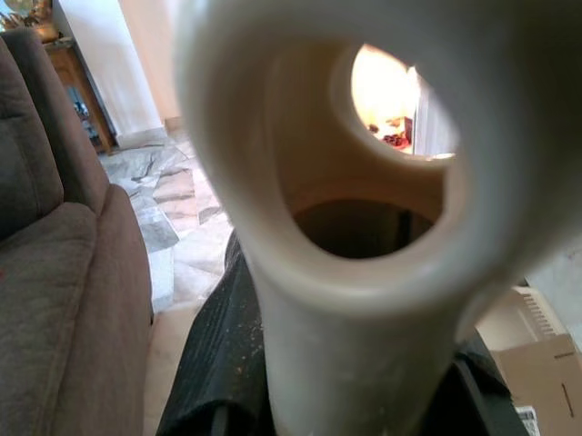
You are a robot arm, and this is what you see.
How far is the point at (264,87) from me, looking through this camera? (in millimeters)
about 60 mm
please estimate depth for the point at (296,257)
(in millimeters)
about 55 mm
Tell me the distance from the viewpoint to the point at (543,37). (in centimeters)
about 5.1 cm
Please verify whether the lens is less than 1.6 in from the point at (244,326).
no
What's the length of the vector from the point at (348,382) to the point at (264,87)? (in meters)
about 0.049 m
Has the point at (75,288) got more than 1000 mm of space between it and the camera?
no
